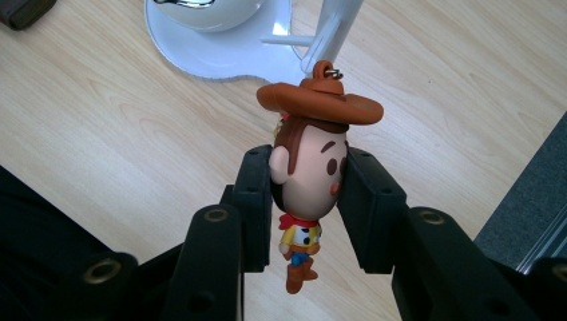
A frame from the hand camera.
**Would you say the spot at x=201, y=195 or the cowboy figurine seen at x=310, y=157 is farther from the camera?
A. the spot at x=201, y=195
B. the cowboy figurine seen at x=310, y=157**
A.

**Would you say the spot at x=361, y=178 or the spot at x=479, y=14 is farther from the camera?
A. the spot at x=361, y=178
B. the spot at x=479, y=14**
B.

**Would you say the spot at x=321, y=207 or the spot at x=236, y=147 is farther from the camera?
A. the spot at x=236, y=147
B. the spot at x=321, y=207**
A.

**Would you say the spot at x=376, y=92 or the spot at x=384, y=211 is farther from the camera?
A. the spot at x=384, y=211
B. the spot at x=376, y=92**
B.

**Between the spot at x=479, y=14 and the cowboy figurine seen at x=310, y=157, what's the distance?
A. 251 millimetres
B. 396 millimetres**
B.

